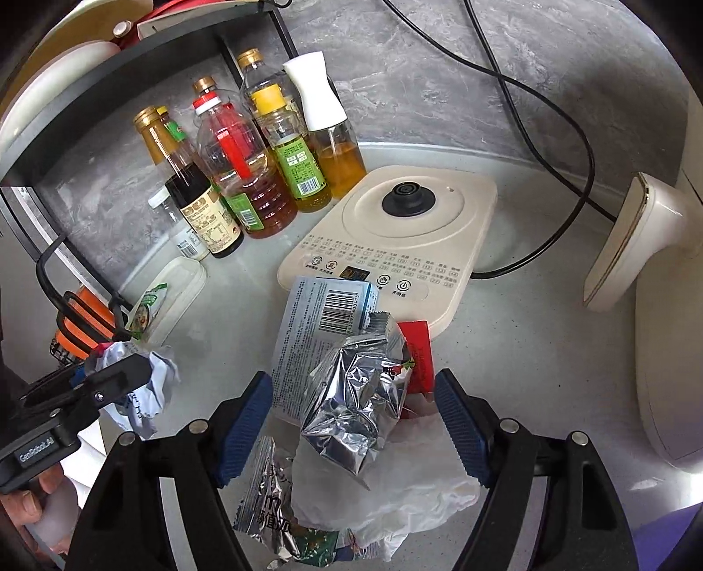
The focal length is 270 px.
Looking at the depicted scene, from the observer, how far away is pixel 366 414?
0.390 ft

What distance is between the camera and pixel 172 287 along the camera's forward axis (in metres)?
0.337

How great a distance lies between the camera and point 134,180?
11.47 inches

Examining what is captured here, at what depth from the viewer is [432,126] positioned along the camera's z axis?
26.9 centimetres

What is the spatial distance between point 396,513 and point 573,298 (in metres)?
0.213

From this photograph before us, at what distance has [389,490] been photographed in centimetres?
8.8

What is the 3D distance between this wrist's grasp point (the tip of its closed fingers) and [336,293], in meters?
0.068

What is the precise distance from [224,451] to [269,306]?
21.9 centimetres

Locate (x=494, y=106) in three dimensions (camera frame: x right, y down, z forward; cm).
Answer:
(15.1, -20.6, 19.9)

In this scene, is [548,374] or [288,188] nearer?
[548,374]

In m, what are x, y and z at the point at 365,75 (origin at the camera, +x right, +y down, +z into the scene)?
(0.018, -0.284, 0.252)

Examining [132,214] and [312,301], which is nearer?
[312,301]

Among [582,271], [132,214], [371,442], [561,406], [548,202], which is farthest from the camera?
[132,214]

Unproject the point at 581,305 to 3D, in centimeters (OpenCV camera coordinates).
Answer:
(19.5, 0.3, 16.8)

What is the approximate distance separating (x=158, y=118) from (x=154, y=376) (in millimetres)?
305

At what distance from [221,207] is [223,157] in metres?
0.078

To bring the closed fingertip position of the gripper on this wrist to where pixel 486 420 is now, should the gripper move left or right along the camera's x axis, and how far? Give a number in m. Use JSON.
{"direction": "right", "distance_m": 0.042}

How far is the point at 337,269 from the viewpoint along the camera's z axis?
23.5 centimetres

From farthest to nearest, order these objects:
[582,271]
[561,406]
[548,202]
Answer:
[548,202], [582,271], [561,406]

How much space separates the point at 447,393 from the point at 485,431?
0.028 meters

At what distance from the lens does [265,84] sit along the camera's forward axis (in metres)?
0.250

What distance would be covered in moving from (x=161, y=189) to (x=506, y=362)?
0.463 meters

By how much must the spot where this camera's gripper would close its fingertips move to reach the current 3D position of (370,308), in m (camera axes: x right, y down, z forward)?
(0.011, -0.032, 0.048)

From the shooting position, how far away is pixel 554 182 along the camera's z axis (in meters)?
0.208

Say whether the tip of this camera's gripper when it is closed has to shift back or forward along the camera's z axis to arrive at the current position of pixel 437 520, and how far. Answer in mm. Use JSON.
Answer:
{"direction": "back", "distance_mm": 29}

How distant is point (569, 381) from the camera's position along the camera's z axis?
0.459 feet

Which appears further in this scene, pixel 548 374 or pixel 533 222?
pixel 533 222
